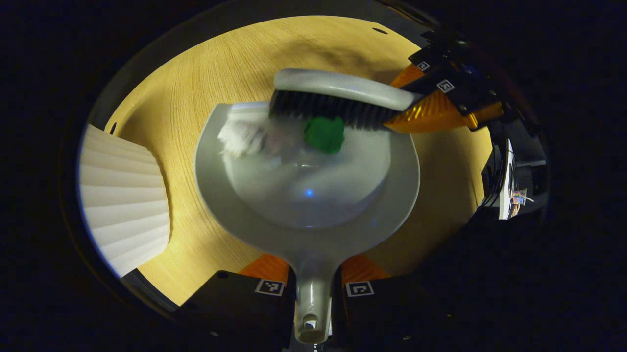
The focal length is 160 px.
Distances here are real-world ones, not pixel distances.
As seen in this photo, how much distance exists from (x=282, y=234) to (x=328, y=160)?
109 millimetres

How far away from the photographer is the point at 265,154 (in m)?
0.17

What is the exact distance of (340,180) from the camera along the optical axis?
0.18m

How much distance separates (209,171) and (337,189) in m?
0.14

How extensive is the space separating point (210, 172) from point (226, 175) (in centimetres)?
2.2

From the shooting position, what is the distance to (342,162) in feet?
0.61

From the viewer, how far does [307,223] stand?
0.554ft

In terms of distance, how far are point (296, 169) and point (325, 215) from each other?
0.226 ft

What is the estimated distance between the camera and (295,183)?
17.8cm

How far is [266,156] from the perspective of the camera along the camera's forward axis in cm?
17.3

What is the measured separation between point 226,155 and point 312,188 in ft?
0.36

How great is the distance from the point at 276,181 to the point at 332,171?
6.7 cm

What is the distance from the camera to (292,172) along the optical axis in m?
0.18

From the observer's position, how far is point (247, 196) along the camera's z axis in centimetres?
16.4

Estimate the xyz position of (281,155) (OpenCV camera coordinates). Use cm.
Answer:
(-3.7, -3.0, 17.7)

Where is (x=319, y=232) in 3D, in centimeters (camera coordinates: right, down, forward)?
(0.7, 6.7, 16.1)

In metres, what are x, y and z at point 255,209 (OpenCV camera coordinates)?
(-0.065, 0.040, 0.164)

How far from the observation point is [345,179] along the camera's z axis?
0.18 m
